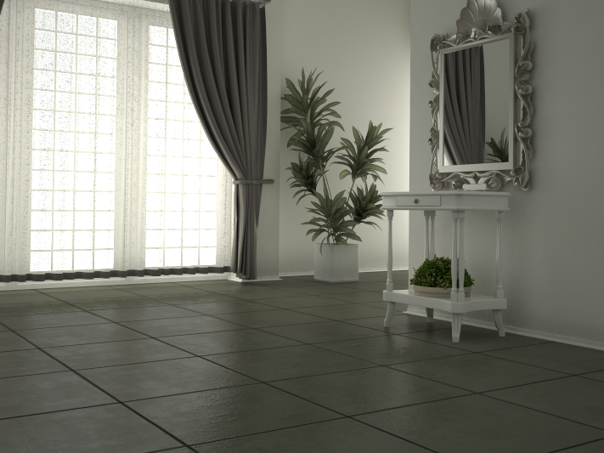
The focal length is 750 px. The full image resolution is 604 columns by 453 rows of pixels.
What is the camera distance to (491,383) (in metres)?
3.06

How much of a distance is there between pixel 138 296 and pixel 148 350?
7.43ft

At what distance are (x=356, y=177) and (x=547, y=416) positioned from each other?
5.00 m

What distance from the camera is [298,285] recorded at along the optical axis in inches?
267

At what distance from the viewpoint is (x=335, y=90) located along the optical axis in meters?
8.00

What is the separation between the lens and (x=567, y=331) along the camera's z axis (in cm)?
400

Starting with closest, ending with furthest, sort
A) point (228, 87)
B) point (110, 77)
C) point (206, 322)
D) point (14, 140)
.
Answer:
point (206, 322)
point (14, 140)
point (110, 77)
point (228, 87)

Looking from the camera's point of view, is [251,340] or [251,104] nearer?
[251,340]

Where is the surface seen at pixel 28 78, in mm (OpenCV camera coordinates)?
(-2161, -1171, 5954)

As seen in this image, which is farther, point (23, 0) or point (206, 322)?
point (23, 0)

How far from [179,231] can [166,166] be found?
592 millimetres

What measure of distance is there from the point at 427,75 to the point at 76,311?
2807 mm

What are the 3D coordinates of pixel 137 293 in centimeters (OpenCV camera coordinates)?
(-132, 54, 610)

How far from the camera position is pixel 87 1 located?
6.24m

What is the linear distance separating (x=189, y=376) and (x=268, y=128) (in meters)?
4.37

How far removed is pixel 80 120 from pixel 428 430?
4.65 metres

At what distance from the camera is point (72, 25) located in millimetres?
6126

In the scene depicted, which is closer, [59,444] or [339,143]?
[59,444]

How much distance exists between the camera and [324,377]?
3.15m

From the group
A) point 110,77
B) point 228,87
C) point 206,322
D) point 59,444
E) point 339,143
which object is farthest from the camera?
point 339,143

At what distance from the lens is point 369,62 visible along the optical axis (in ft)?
27.0

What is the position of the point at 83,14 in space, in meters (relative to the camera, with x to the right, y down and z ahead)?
(-1.81, -1.77, 6.22)

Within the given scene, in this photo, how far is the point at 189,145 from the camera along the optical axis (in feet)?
22.2
